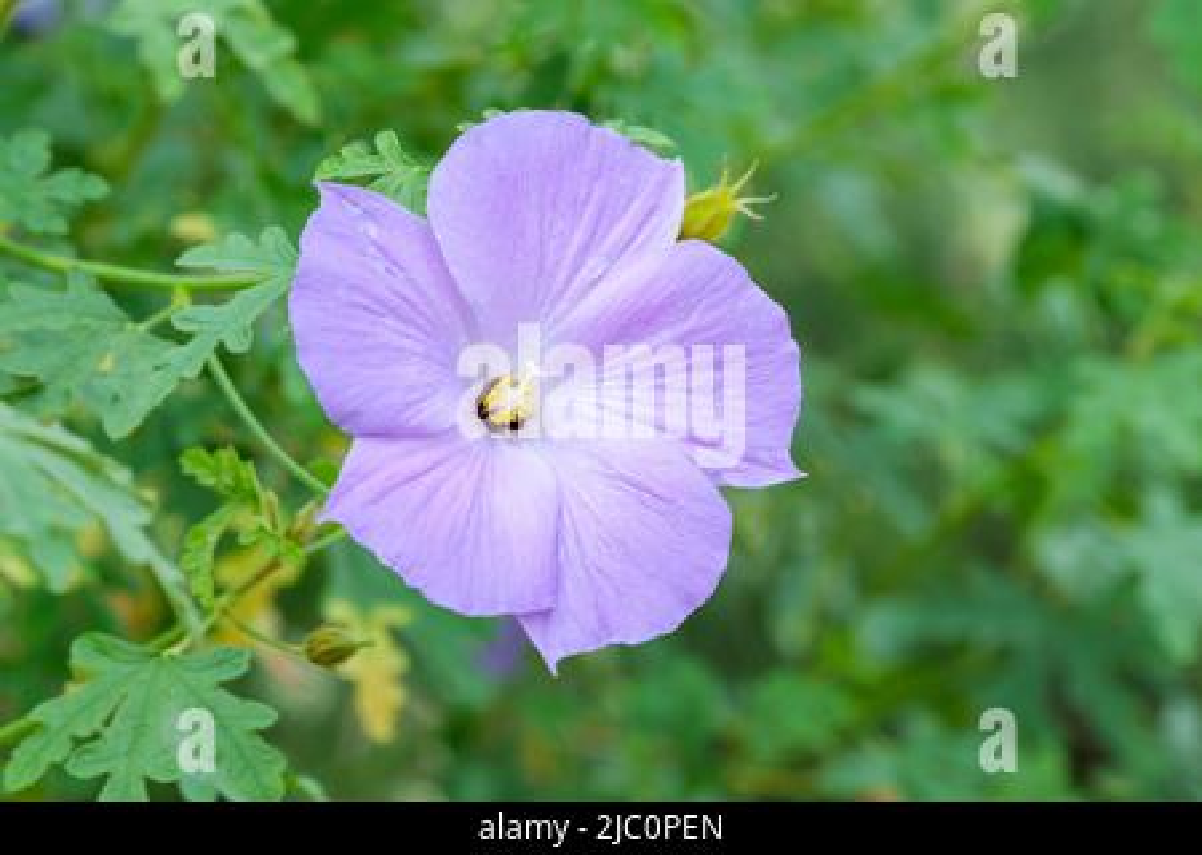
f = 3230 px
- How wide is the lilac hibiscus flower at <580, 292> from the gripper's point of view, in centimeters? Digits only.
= 7.1
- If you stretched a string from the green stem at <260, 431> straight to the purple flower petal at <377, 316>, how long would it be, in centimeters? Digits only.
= 2.5
